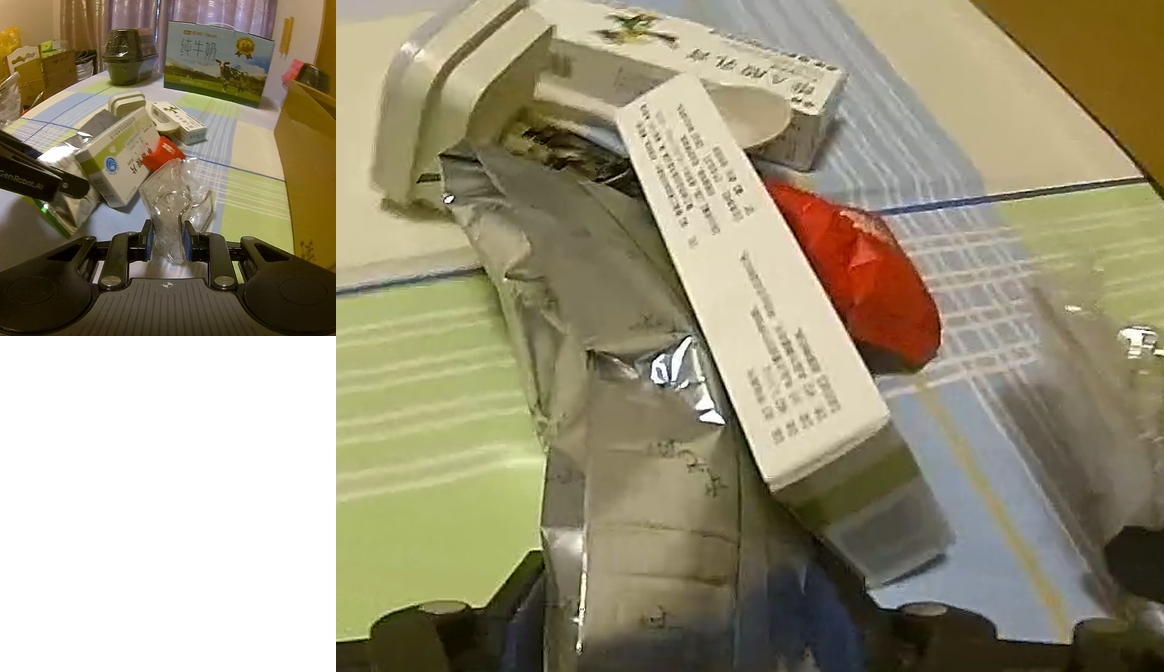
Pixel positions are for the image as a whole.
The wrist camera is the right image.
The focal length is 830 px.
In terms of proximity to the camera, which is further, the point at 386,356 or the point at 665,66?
the point at 665,66

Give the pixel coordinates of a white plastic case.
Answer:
(456, 97)

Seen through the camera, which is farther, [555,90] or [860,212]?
[555,90]

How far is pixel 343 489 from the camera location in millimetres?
186

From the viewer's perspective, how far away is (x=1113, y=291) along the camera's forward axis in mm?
285

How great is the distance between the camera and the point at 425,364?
0.708 feet

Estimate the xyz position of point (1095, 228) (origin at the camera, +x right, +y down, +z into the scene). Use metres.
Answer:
(0.138, -0.043, 0.310)

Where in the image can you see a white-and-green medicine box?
(771, 289)

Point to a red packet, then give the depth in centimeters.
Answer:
(856, 278), 22.8 centimeters

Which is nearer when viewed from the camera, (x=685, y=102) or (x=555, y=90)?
(x=685, y=102)

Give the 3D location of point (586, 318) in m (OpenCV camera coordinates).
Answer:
(-0.030, -0.003, 0.153)

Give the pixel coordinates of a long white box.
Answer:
[706,66]

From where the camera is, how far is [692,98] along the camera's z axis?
0.204m

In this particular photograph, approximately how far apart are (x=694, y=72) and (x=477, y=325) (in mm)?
121

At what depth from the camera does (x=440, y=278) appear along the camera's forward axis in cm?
23.8

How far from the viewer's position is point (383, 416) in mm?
203

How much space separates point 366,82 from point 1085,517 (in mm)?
302

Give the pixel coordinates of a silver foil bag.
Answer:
(670,465)

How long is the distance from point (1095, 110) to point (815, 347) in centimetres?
28.7

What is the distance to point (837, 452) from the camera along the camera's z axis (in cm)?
13.7

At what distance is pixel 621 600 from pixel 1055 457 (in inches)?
6.10

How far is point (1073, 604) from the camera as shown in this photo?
19.7 centimetres
